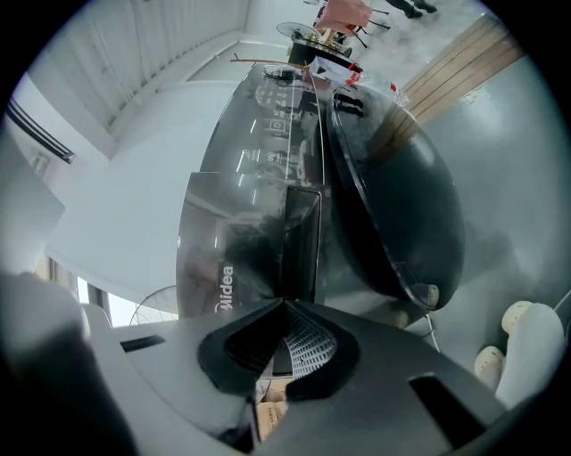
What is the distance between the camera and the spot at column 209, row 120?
927 mm
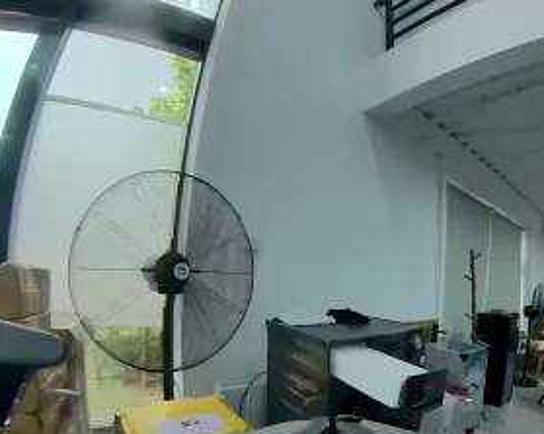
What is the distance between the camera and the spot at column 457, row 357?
1772 mm
